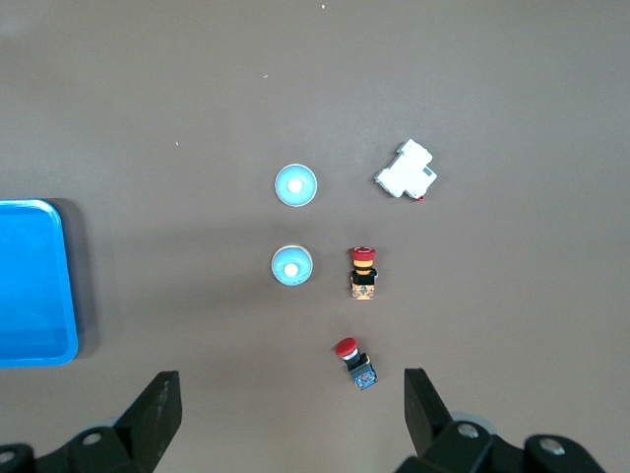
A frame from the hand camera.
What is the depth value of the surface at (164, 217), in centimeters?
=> 59.2 cm, roughly.
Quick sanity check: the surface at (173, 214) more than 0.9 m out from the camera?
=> Nope
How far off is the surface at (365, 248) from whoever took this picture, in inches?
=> Around 23.0 in.
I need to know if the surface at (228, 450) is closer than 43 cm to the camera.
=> Nope
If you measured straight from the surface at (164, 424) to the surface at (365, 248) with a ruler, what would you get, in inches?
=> 18.5 in or so.
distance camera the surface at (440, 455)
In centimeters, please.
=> Looks like 9.5 cm.
